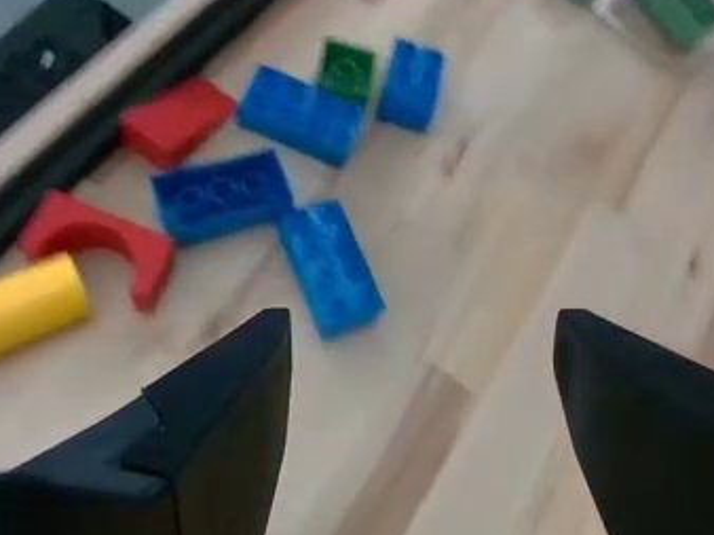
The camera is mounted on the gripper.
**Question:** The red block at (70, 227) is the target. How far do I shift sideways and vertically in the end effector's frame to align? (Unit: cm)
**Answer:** Left 14.1 cm, then down 5.1 cm.

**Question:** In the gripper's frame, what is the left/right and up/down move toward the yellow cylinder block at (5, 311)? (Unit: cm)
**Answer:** Left 15.9 cm, then down 7.7 cm.

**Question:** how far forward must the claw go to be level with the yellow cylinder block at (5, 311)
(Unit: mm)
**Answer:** 157 mm.

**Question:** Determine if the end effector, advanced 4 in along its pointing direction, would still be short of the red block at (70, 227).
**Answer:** Yes.

